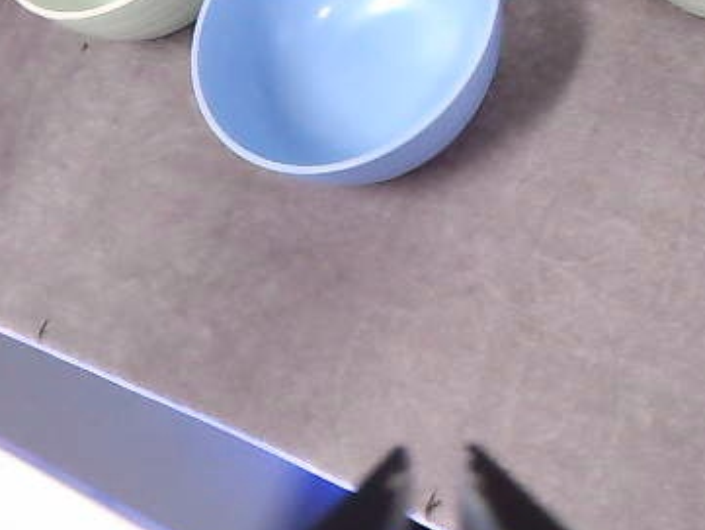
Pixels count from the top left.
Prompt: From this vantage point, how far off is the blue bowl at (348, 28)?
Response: 41.9 centimetres

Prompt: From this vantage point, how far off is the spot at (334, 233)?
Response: 39.4 centimetres

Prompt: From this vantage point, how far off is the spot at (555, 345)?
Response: 33.4 centimetres

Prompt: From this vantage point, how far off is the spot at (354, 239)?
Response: 38.8 centimetres

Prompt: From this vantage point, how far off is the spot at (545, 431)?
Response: 32.4 centimetres

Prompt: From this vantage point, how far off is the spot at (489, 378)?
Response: 34.1 centimetres

